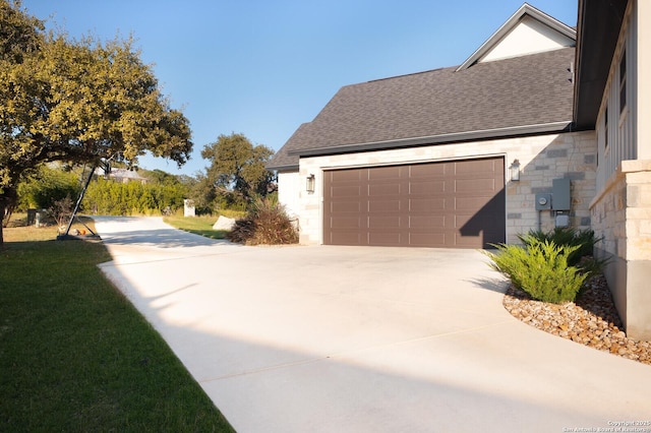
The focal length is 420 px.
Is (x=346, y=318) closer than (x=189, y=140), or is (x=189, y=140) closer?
(x=346, y=318)

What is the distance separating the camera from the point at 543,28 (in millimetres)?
13398

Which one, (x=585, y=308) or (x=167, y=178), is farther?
(x=167, y=178)

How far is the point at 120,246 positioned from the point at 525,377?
11925 millimetres

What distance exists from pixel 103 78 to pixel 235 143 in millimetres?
20469

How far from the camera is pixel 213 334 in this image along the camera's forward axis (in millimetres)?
4172

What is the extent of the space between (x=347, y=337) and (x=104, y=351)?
216 cm

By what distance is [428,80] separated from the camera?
1513 cm

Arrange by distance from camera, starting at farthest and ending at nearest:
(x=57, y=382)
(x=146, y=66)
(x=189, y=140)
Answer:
(x=189, y=140) → (x=146, y=66) → (x=57, y=382)

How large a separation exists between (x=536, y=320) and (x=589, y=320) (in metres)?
0.50

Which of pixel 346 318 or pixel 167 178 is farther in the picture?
pixel 167 178

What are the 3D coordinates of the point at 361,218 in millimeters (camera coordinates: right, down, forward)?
(1162, 49, 13523)

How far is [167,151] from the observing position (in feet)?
34.4

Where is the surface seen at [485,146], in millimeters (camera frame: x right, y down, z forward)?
(4377, -1904, 11484)

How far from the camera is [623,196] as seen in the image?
4137 millimetres

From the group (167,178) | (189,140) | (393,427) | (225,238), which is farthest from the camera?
(167,178)

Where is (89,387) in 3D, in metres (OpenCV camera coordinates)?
(-1.66, 1.20, 2.95)

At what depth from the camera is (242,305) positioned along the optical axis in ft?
17.3

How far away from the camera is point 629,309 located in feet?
12.5

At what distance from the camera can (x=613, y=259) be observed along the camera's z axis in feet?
15.9

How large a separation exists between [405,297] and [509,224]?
6759 millimetres

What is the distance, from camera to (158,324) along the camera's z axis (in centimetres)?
456

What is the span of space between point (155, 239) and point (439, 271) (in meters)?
11.8
